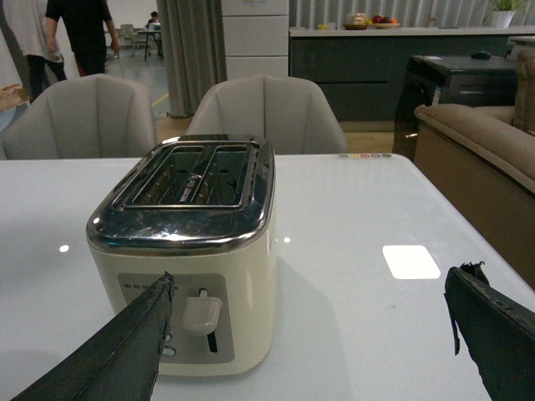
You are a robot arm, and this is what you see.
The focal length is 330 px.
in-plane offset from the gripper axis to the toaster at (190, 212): left 7.2 cm, down 7.1 cm
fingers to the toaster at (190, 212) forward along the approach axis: 15.4 cm
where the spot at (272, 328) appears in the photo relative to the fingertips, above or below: below
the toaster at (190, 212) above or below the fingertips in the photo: above
